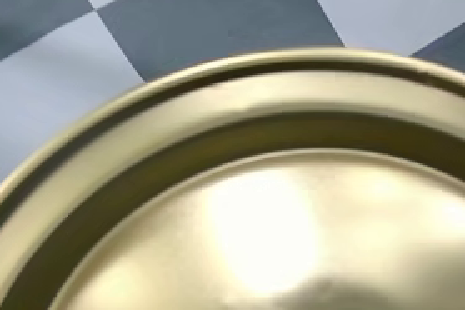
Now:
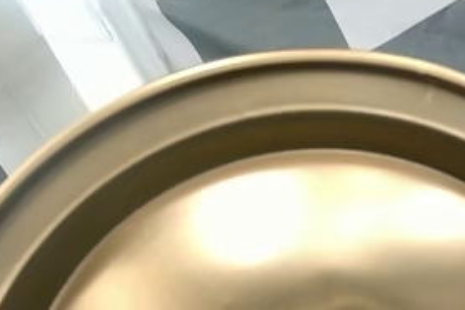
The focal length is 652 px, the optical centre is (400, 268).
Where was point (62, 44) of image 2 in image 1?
out of view
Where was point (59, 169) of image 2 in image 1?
moved
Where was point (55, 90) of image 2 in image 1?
out of view
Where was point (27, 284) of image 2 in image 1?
moved
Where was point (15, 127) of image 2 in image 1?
out of view
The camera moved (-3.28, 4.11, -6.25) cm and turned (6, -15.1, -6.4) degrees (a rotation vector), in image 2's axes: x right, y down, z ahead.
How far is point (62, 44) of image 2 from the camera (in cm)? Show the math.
Match in image 1: out of view, so can't triangulate
Estimated depth: about 401.2 cm
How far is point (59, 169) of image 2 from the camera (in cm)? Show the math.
Match in image 1: it moved, so can't triangulate
Estimated depth: about 13.8 cm
